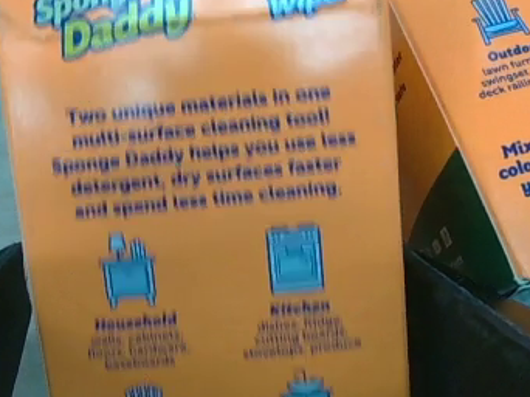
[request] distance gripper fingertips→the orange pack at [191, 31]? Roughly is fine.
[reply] 7 cm
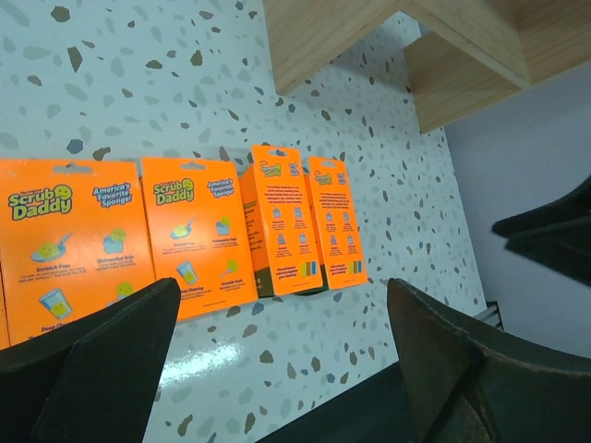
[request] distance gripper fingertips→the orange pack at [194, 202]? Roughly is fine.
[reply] 23 cm
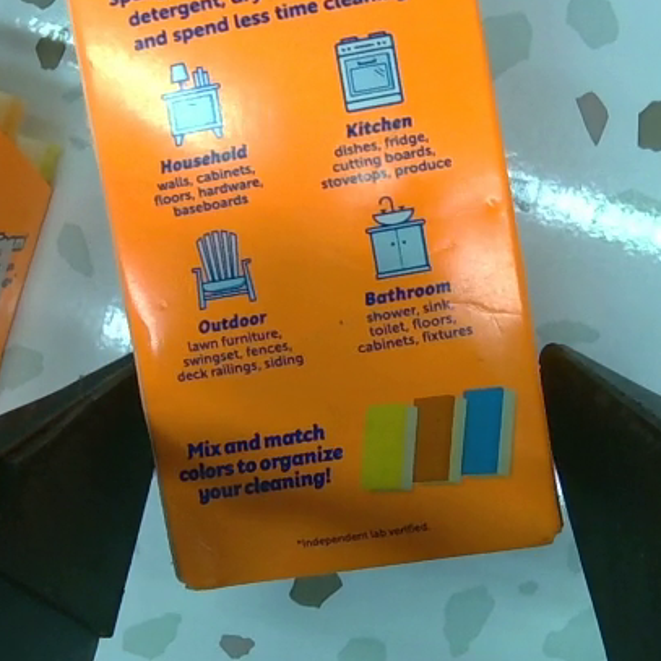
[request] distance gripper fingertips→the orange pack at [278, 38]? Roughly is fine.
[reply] 7 cm
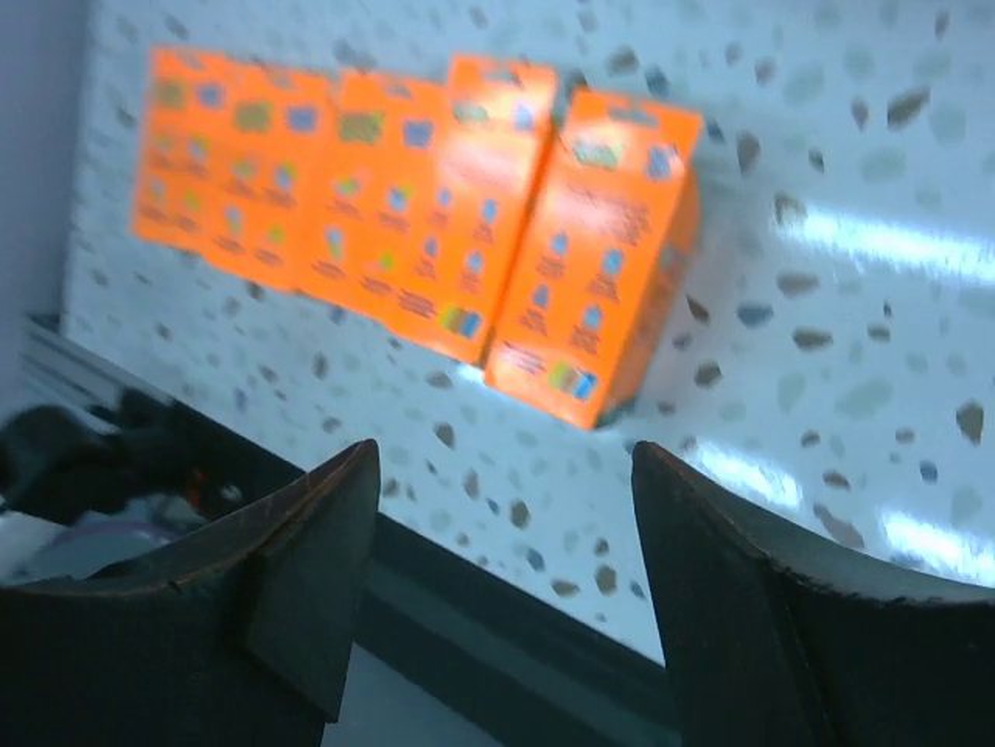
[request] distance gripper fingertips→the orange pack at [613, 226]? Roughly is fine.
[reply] 21 cm
